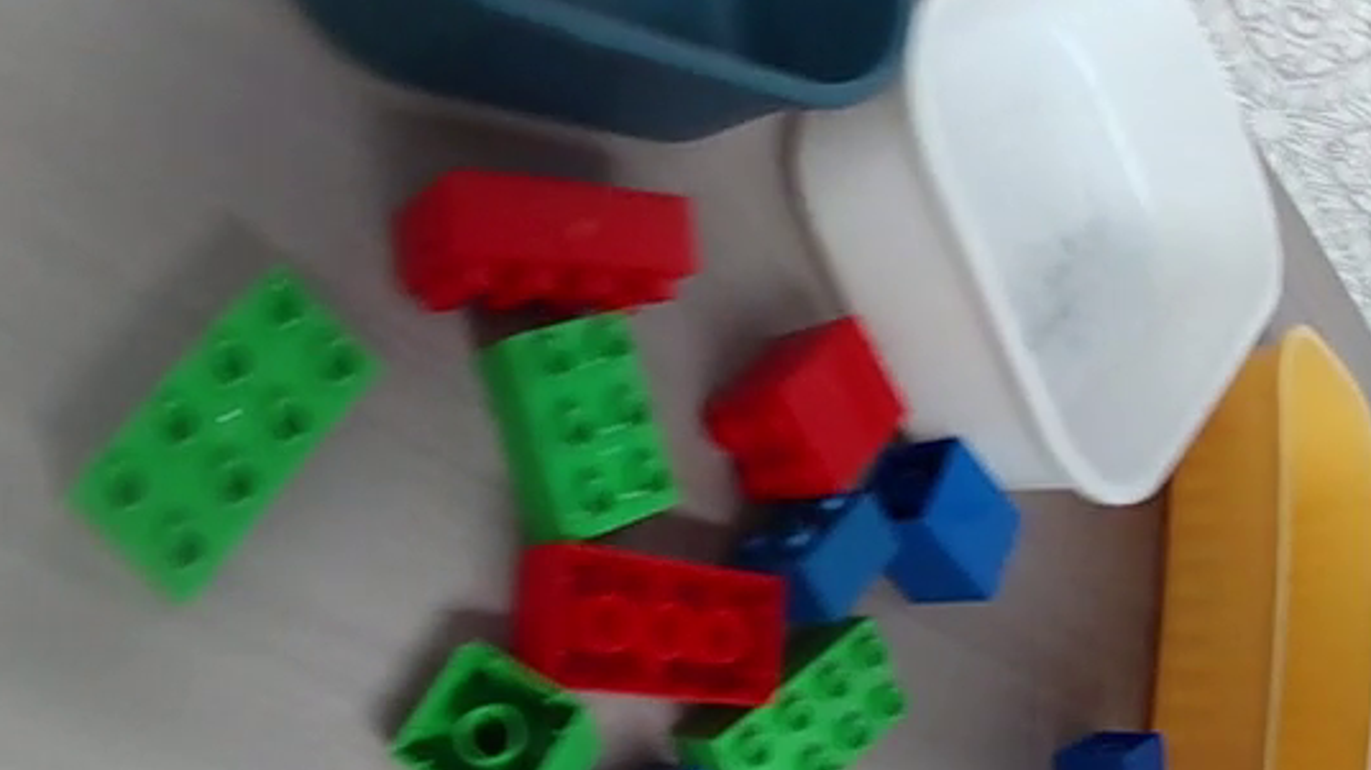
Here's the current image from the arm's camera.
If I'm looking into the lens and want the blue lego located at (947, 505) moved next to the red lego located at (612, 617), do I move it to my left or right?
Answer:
right
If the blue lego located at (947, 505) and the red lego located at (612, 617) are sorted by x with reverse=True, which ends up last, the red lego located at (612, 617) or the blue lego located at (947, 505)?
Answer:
the red lego
